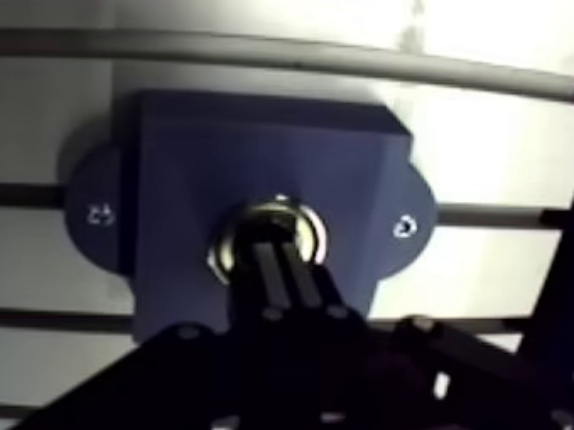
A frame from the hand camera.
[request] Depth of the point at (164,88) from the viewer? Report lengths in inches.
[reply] 7.2 inches.
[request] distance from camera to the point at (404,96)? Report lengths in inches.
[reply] 7.8 inches.
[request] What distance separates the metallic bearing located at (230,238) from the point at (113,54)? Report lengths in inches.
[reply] 2.5 inches.
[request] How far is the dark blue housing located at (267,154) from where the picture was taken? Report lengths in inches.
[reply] 6.8 inches.
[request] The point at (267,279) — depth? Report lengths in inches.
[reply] 6.2 inches.
